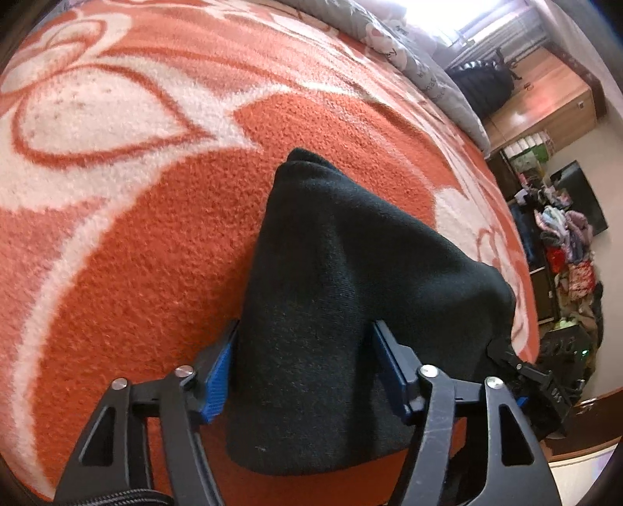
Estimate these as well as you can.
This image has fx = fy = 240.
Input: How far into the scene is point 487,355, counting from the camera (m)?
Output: 0.147
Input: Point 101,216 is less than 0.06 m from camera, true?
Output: No.
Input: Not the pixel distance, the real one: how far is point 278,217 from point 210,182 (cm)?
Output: 6.6
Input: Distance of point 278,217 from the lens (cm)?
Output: 12.1
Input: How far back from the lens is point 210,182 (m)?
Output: 0.149
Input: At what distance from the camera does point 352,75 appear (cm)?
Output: 37.0
